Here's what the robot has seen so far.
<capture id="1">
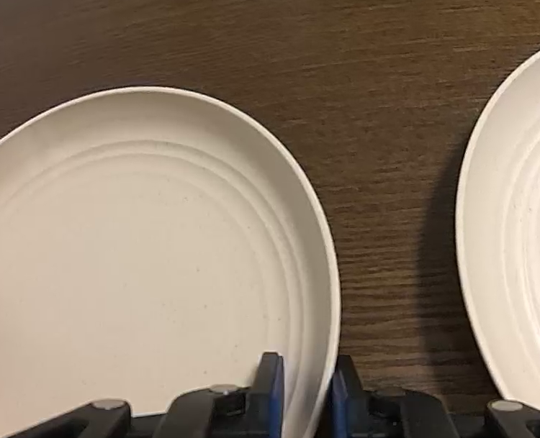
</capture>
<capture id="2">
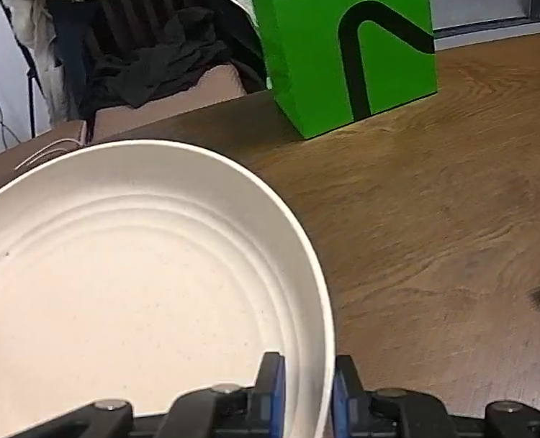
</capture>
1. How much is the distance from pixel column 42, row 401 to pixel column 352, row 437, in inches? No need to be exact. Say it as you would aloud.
five inches
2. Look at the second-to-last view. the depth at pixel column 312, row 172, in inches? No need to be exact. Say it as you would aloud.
eight inches
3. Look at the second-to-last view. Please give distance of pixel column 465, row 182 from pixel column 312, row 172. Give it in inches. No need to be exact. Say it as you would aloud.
three inches
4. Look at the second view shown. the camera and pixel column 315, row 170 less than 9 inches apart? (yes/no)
no
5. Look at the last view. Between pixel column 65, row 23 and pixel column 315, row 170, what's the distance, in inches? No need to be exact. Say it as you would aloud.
thirty-seven inches
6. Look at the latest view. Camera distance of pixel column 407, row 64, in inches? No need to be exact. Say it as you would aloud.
twenty-one inches
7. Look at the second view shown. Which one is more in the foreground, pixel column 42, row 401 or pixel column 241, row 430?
pixel column 241, row 430
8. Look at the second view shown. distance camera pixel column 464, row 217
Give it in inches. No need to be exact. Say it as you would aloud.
seventeen inches
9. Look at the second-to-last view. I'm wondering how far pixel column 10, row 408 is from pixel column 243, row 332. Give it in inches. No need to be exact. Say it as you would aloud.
four inches
